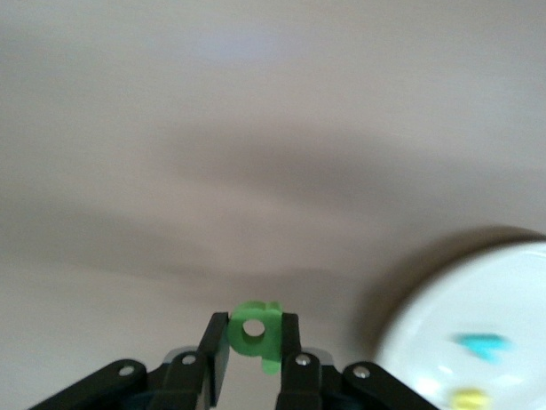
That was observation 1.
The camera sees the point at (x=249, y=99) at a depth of 19.0 centimeters.
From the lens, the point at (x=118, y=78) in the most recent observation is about 18.2 centimeters away.
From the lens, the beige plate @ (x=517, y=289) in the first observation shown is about 23.8 centimeters away.
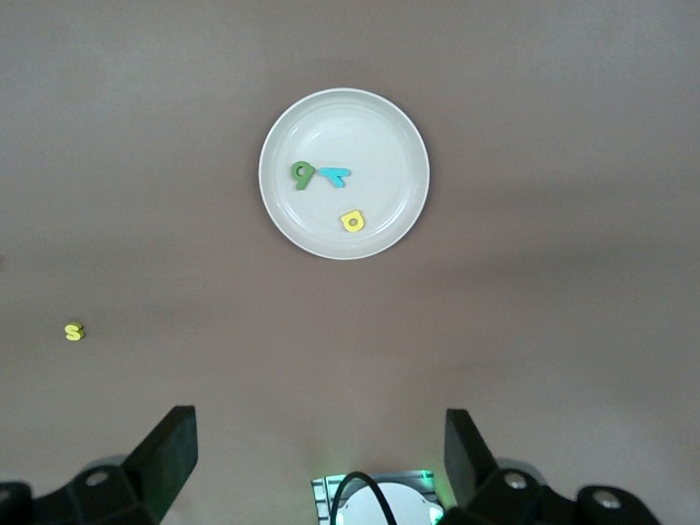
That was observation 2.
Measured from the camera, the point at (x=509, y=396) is 62.2 centimeters away.
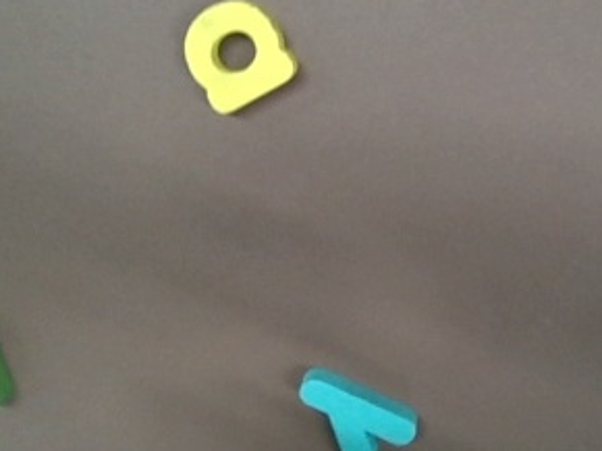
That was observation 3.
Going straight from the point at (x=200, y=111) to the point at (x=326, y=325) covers 6.9 centimeters.
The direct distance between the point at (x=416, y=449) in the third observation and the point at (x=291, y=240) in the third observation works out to 7.3 centimeters.
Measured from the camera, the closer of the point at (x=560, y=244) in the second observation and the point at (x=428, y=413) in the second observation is the point at (x=560, y=244) in the second observation.
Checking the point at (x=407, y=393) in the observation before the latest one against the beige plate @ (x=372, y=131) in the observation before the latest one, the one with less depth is the beige plate @ (x=372, y=131) in the observation before the latest one.
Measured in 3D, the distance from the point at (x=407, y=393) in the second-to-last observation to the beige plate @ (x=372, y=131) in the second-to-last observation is 37.1 centimeters.
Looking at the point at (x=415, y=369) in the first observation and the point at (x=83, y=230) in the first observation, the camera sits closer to the point at (x=83, y=230) in the first observation.
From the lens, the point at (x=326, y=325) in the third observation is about 23.1 centimeters away.
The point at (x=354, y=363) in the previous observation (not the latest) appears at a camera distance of 60.5 centimeters.
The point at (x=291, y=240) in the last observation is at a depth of 22.6 centimeters.
